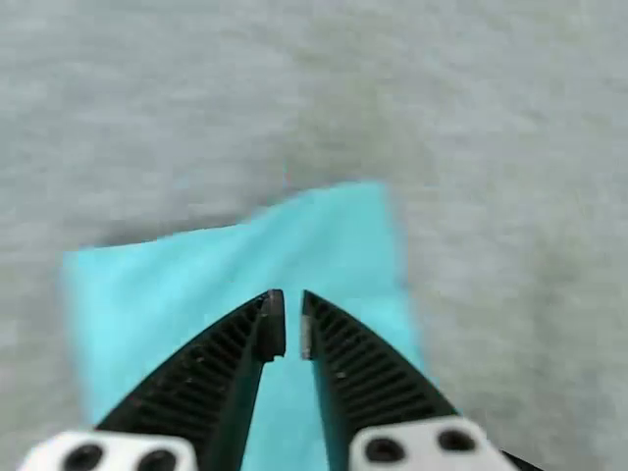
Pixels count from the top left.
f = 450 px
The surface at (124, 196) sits 23.2cm from the camera.
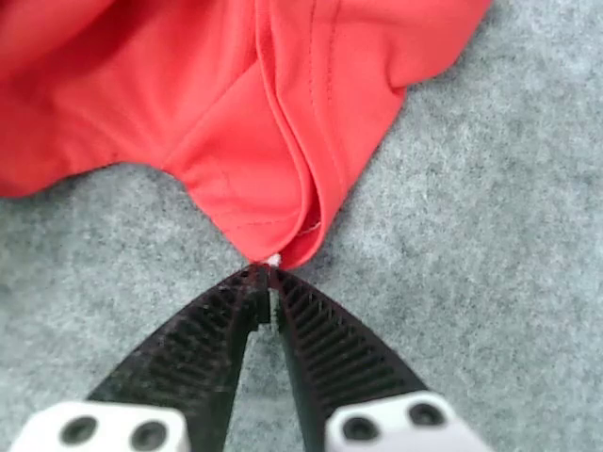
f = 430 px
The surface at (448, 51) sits 13.1cm from the camera.
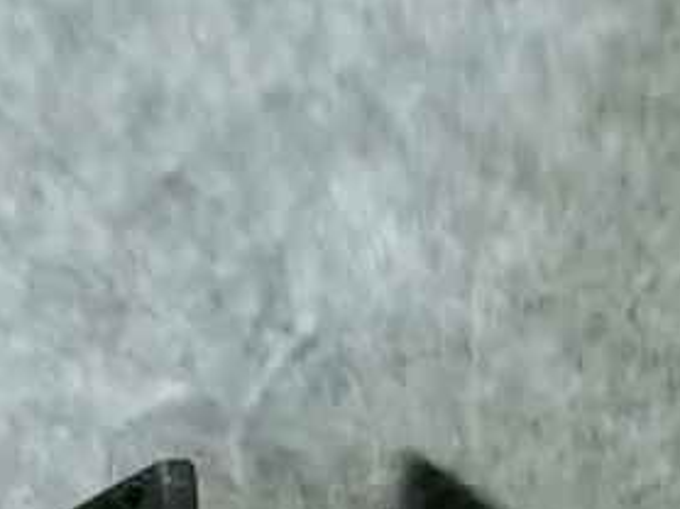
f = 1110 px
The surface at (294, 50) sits 13.3cm from the camera.
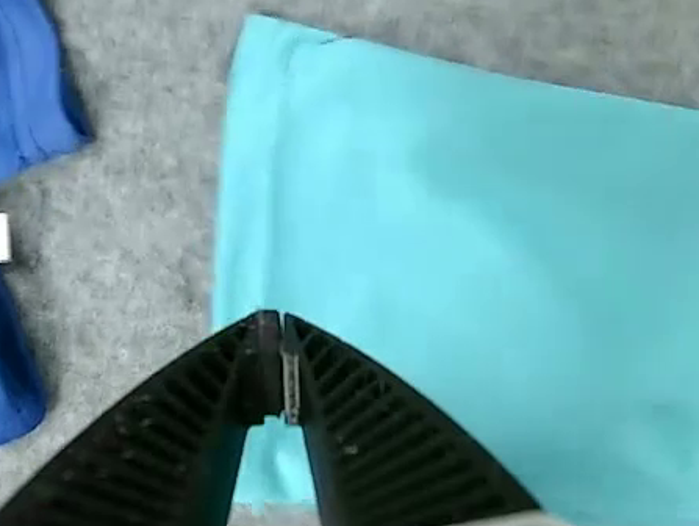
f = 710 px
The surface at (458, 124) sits 22.5cm from the camera.
